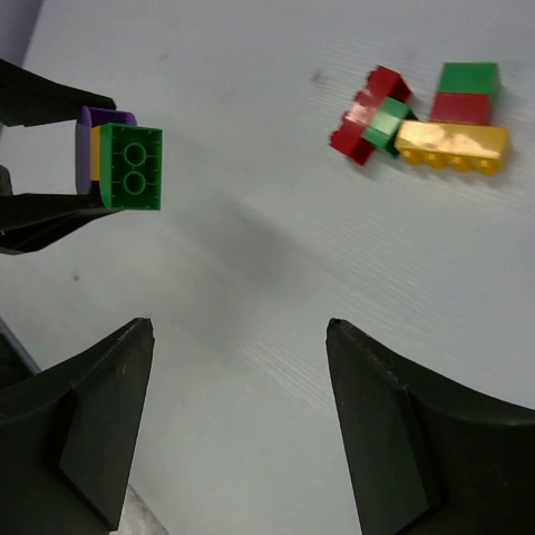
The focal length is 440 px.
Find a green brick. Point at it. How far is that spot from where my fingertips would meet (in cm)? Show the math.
Where the fingertips would meet: at (238, 327), depth ≈ 14.9 cm
Green brick: at (132, 149), depth ≈ 25.1 cm
Ahead = object depth − fingertip depth = 25.1 − 14.9 = 10.2 cm
Right of the fingertips ≈ -6.1 cm
Down from the fingertips ≈ -8.7 cm
Straight-line distance = √(ahead² + right² + down²) = √(10.2² + (-6.1)² + (-8.7)²) = 14.7 cm
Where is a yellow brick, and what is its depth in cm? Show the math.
Position in the image: (466, 147)
Opposite edges: (451, 165), (454, 124)
Apparent span = √((454 − 451)² + (165 − 124)²) = 41 px
Real span ≈ 2.5 cm
Distance = focal length × real span ÷ apparent span = 440 × 2.5 ÷ 41 = 26.8 cm
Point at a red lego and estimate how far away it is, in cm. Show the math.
Position in the image: (463, 108)
Opposite edges: (459, 123), (461, 94)
Apparent span = √((461 − 459)² + (123 − 94)²) = 29 px
Real span ≈ 1.8 cm
Distance = focal length × real span ÷ apparent span = 440 × 1.8 ÷ 29 = 27.3 cm
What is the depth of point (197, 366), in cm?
41.6
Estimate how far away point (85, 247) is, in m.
0.524
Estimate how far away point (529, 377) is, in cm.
26.8
